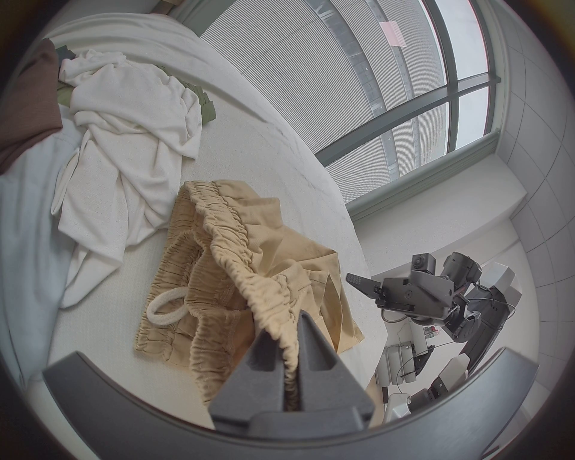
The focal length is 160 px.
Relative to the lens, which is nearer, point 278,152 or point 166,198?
point 166,198

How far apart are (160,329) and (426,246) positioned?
2.258 meters

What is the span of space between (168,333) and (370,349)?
664 millimetres

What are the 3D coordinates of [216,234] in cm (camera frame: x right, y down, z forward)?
(-4.1, 0.2, 8.5)

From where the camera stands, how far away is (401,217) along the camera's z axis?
1720 mm

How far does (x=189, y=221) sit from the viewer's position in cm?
12.7

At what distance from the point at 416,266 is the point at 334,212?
2.008 ft

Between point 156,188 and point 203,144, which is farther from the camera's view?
point 203,144

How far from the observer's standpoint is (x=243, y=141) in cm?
31.8

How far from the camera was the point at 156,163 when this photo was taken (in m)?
0.112

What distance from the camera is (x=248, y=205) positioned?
0.128 metres

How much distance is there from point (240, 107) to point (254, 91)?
14.77 inches

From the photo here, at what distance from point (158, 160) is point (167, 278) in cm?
10.9

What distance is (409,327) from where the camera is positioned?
1.568m

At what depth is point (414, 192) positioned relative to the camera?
1.616 meters

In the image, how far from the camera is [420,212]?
1588mm

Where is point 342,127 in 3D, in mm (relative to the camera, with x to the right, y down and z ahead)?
(489, -904, 1165)

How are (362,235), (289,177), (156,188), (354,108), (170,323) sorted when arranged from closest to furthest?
(170,323) < (156,188) < (289,177) < (354,108) < (362,235)

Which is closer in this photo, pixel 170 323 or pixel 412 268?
pixel 170 323

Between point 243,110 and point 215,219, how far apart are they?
0.466 metres

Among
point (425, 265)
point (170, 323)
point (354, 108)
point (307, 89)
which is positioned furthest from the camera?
point (354, 108)

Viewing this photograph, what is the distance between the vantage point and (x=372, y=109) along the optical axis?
3.349ft

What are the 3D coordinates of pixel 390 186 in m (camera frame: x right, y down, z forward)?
(1.200, -0.508, 1.552)
